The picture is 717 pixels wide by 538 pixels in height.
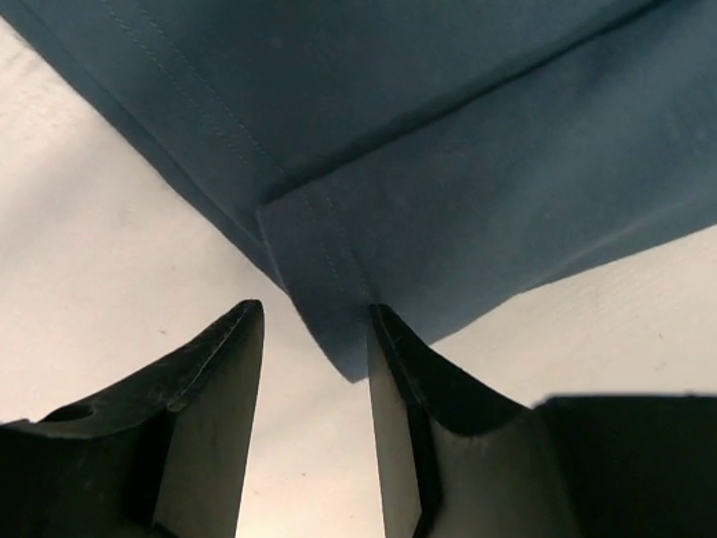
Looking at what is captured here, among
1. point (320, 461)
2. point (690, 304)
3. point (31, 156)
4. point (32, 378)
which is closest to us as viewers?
point (31, 156)

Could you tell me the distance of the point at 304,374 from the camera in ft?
0.693

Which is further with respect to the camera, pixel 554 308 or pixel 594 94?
pixel 554 308

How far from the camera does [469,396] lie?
85 mm

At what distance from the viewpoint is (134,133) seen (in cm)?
14.6

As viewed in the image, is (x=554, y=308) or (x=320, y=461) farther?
(x=320, y=461)

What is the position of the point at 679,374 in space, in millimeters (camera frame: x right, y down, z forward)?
(139, 46, 240)

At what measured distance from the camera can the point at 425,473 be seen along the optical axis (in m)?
0.069

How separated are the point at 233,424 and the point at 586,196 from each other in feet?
0.411

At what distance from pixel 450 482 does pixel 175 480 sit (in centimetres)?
3.6

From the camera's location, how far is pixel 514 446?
4.4cm

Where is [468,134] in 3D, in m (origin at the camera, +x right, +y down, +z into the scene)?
(0.031, -0.039, 0.156)

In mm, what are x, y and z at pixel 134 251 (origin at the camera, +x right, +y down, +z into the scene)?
(-72, -6, 170)

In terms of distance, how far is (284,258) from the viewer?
168 mm

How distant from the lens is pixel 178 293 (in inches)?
7.14

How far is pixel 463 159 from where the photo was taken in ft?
0.519

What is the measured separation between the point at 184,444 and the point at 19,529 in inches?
1.33

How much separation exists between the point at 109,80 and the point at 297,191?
59mm

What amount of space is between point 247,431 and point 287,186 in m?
0.071

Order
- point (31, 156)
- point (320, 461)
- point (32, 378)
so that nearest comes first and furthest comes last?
point (31, 156)
point (32, 378)
point (320, 461)

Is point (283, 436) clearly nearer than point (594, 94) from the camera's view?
No

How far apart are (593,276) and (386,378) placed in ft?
0.418

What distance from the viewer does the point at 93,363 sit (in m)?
0.194
